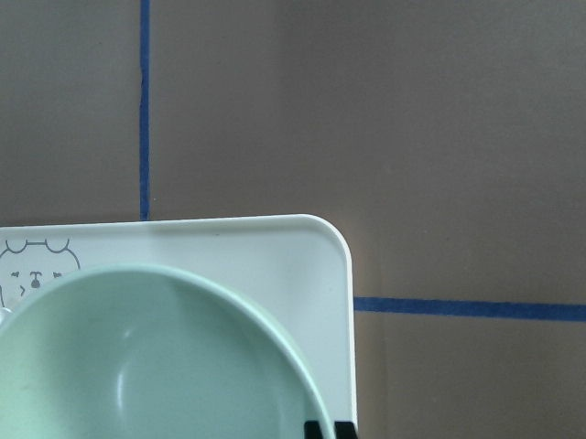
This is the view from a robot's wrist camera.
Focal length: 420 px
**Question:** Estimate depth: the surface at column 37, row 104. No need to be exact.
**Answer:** 41cm

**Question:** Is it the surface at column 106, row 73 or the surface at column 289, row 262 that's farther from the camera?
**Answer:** the surface at column 106, row 73

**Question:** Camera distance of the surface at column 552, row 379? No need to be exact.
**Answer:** 25cm

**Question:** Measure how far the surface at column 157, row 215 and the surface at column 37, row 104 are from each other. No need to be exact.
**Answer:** 19cm

